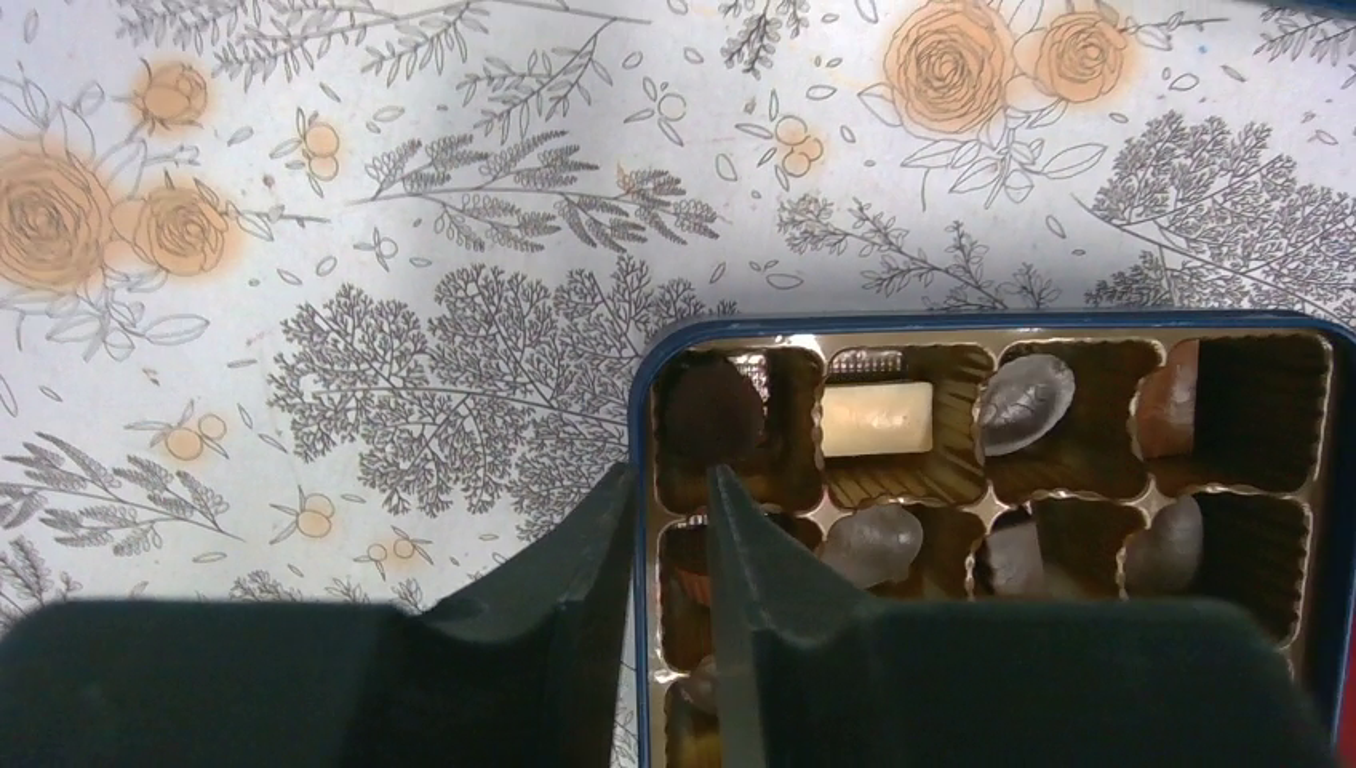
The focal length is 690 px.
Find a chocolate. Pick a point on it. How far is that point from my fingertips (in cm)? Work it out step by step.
Where the fingertips would meet: at (671, 478), depth ≈ 14.9 cm
Chocolate: at (713, 404), depth ≈ 18.2 cm
Ahead = object depth − fingertip depth = 18.2 − 14.9 = 3.3 cm
Right of the fingertips ≈ 1.1 cm
Down from the fingertips ≈ -1.5 cm
Straight-line distance = √(ahead² + right² + down²) = √(3.3² + 1.1² + (-1.5)²) = 3.8 cm
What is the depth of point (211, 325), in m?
0.212
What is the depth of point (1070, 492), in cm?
18.5
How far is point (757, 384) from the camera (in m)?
0.189
